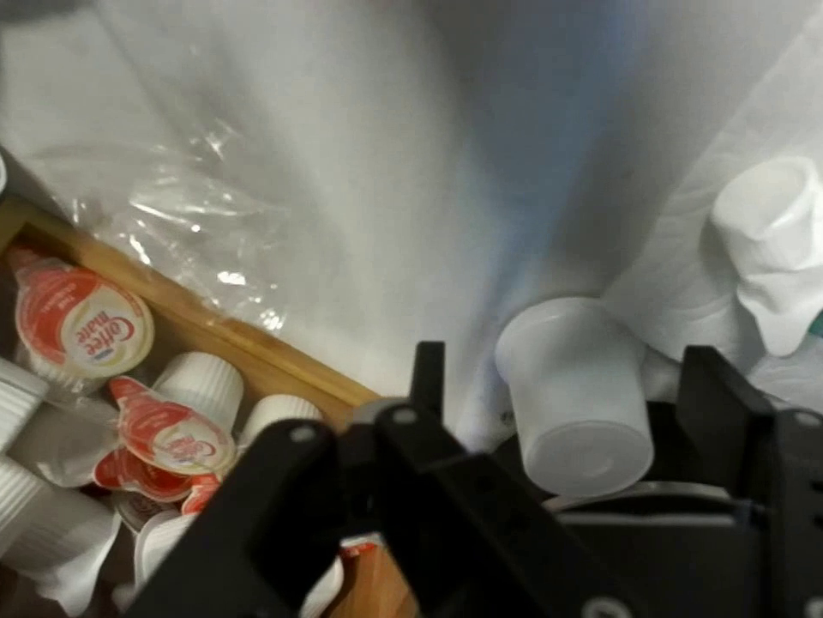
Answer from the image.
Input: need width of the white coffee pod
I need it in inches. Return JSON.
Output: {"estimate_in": 1.5}
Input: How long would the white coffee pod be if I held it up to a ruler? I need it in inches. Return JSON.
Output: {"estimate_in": 2.4}
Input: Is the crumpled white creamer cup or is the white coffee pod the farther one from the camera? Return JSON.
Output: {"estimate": "white coffee pod"}
